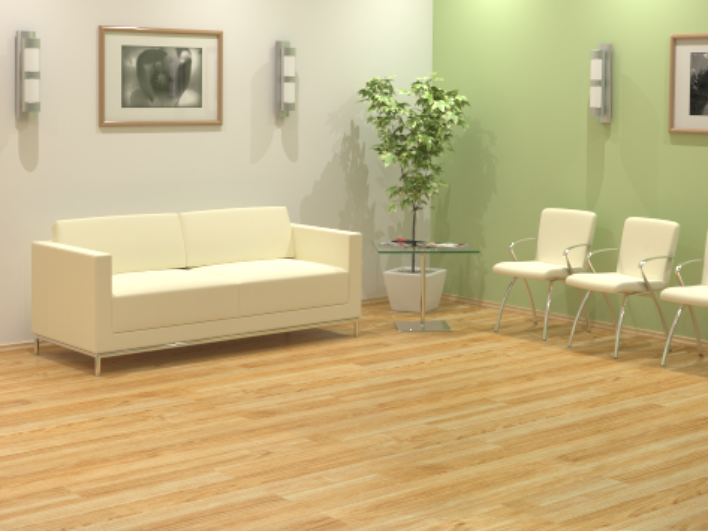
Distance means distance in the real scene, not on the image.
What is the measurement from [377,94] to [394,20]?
832mm

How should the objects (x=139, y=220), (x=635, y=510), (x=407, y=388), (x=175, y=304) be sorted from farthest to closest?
(x=139, y=220) → (x=175, y=304) → (x=407, y=388) → (x=635, y=510)

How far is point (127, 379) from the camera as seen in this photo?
26.9 feet

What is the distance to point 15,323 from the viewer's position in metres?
9.06

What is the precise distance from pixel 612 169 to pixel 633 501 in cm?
428

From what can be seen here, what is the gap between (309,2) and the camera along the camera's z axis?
1024 cm

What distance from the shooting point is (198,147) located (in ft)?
32.1

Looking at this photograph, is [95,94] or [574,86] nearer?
[95,94]

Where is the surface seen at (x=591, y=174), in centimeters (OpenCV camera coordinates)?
(178, -68, 982)

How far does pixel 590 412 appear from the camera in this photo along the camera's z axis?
7.37 metres

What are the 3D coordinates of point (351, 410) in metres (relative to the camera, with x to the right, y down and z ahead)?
(-0.01, 0.79, 7.42)

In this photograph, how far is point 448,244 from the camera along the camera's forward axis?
9.77m

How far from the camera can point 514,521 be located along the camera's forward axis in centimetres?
556

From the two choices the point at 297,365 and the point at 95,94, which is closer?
the point at 297,365

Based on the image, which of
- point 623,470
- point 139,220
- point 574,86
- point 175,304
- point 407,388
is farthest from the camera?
point 574,86

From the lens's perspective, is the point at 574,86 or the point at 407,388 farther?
the point at 574,86

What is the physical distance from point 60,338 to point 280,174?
239 centimetres

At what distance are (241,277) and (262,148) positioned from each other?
1525 millimetres

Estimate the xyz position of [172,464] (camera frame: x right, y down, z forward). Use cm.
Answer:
(-84, 93, 641)

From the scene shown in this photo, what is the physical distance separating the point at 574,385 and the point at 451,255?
3.23m

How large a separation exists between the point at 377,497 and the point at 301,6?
17.3ft

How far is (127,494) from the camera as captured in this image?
5.96 metres

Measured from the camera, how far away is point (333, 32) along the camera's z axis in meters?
10.4
